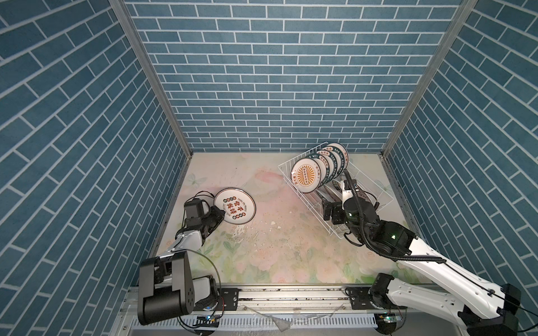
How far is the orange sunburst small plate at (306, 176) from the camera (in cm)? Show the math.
Real size: about 17.8 cm
Edges: (306, 158), (306, 193)
Size in the image = 193 - 158 = 35 px
Focal length: about 210 px
Distance from the camera = focal length * real size / size in the image = 210 * 17.8 / 35 = 106.8 cm
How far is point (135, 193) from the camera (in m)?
0.80
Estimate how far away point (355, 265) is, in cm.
83.7
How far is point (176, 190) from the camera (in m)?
1.12
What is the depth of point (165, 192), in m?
1.03
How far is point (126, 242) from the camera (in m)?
0.76
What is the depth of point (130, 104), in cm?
78.7
